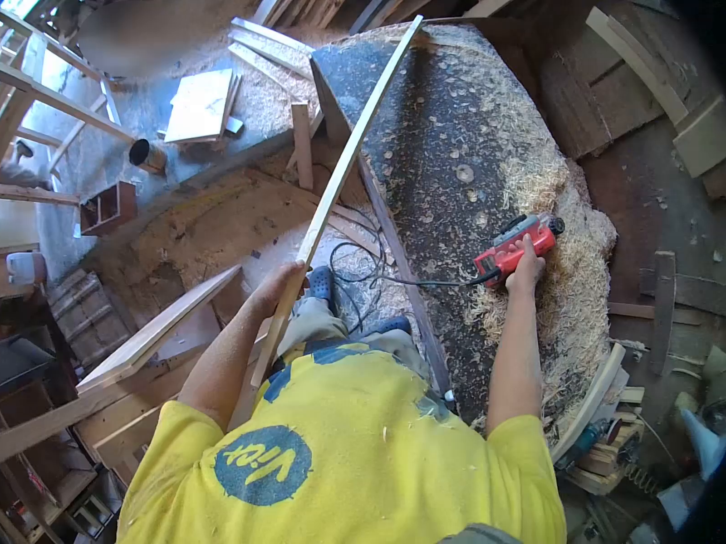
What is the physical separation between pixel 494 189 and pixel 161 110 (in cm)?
149.7

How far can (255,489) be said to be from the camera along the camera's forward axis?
0.137 m

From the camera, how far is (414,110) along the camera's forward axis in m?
0.648

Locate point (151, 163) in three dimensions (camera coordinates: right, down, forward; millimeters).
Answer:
(-932, -498, 914)

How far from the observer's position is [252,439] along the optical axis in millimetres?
180

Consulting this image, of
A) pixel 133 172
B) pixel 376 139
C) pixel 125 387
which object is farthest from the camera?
pixel 133 172

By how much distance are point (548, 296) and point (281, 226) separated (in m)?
1.205

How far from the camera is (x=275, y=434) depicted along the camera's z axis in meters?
0.188

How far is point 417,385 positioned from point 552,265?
0.525 meters

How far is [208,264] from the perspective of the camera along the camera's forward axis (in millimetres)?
1349

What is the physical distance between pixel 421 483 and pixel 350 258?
1218mm

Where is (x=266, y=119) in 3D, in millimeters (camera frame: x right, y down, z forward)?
(-394, -653, 1010)

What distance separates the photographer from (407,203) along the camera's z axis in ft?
2.125

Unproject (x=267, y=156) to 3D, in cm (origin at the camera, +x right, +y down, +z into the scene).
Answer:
(-45.8, -57.0, 122.2)

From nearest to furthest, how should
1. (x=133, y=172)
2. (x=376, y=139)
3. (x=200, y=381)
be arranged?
(x=200, y=381), (x=376, y=139), (x=133, y=172)

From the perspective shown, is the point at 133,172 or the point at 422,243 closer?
the point at 422,243

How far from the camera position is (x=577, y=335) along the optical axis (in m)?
0.639

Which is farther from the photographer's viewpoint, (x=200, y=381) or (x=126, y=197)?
(x=126, y=197)

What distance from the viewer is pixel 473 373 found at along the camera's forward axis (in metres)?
0.643

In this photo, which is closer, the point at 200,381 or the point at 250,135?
the point at 200,381

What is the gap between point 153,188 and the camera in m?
1.001

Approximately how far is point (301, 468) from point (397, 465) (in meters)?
0.079

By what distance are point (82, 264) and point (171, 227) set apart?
2.222 ft
